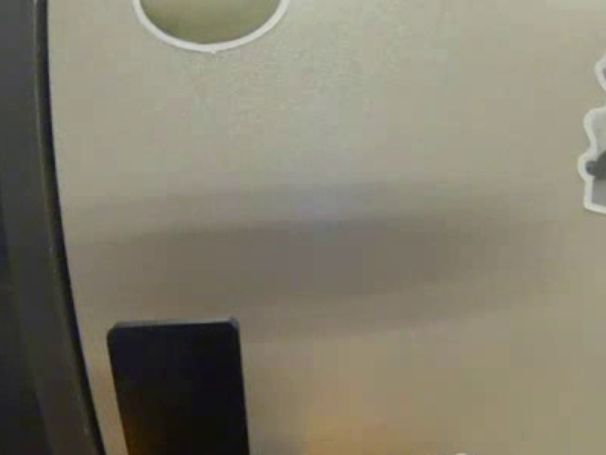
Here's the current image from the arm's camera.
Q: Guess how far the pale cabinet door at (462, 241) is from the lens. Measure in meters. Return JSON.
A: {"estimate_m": 0.138}
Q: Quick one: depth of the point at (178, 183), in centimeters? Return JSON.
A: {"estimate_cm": 12.8}
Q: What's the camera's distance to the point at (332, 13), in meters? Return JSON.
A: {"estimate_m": 0.130}
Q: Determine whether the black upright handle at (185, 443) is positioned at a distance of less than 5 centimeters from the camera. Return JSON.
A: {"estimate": false}
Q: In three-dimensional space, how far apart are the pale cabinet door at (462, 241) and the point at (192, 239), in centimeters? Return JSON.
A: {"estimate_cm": 7.7}
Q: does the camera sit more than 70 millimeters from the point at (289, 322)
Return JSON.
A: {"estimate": true}
